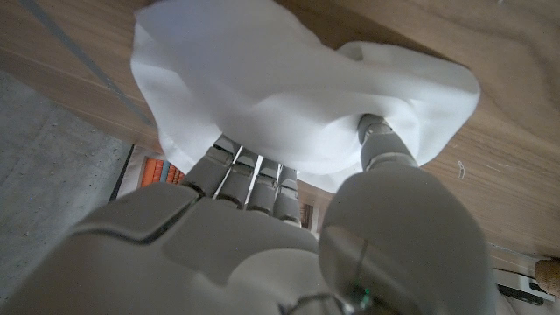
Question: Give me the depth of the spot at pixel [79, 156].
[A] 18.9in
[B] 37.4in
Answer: [A] 18.9in

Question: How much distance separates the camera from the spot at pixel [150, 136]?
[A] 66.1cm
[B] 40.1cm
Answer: [B] 40.1cm

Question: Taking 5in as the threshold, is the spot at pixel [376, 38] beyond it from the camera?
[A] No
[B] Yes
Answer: [A] No

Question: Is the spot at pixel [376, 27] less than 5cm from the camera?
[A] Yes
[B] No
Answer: [B] No

